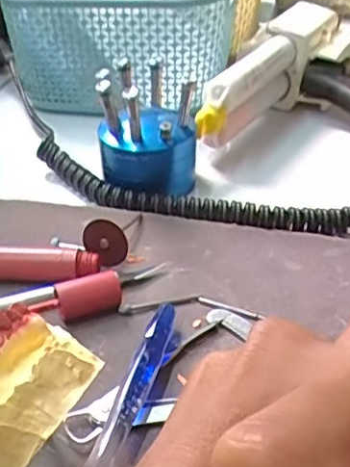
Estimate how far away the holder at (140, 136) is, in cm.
36.9
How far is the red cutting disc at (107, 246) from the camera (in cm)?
32.2
